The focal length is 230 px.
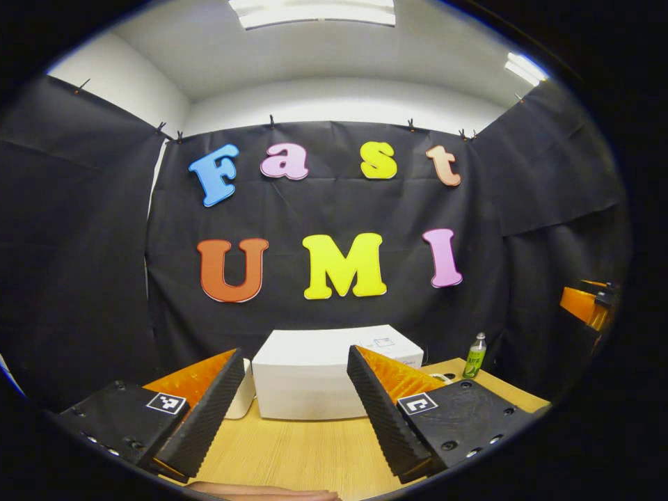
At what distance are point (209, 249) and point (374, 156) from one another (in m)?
0.923

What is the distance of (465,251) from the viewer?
97.0cm

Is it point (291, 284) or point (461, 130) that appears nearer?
point (291, 284)

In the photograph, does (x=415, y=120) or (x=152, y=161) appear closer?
(x=152, y=161)

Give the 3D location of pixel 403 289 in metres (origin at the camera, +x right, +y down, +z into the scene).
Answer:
(0.301, 0.188, 0.911)

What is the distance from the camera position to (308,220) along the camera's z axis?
93.1cm

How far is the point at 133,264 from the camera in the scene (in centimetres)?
65.0

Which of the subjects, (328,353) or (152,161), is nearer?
(328,353)

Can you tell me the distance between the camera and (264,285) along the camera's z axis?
851 mm

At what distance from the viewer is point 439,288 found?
0.921m

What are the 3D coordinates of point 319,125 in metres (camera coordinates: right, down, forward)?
(-0.048, -0.747, 1.004)

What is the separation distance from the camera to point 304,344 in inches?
21.65

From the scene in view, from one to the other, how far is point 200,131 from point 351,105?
3.822 ft

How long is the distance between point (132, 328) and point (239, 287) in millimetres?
538

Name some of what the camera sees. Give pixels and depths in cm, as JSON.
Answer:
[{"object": "green bottle", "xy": [474, 356], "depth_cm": 56.2}]

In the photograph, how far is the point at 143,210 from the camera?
71.3 centimetres

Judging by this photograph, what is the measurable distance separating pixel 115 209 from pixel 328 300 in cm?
100.5

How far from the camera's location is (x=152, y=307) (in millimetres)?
709
